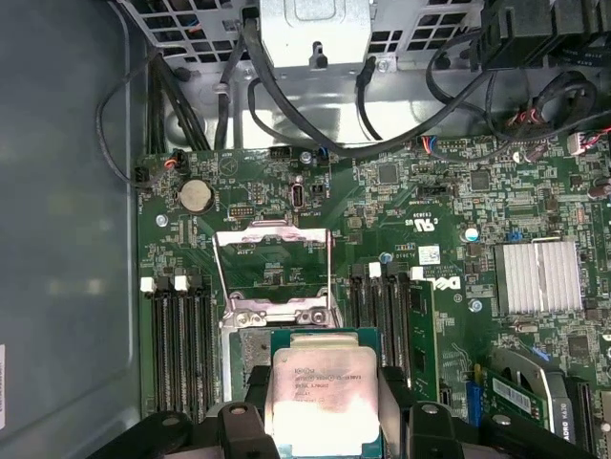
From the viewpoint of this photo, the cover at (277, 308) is 9.1in away.
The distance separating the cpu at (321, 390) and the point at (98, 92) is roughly 7.8in.
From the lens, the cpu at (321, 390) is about 6.0in away.
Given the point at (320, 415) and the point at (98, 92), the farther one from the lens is the point at (98, 92).
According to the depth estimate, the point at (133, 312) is 9.2in from the camera.
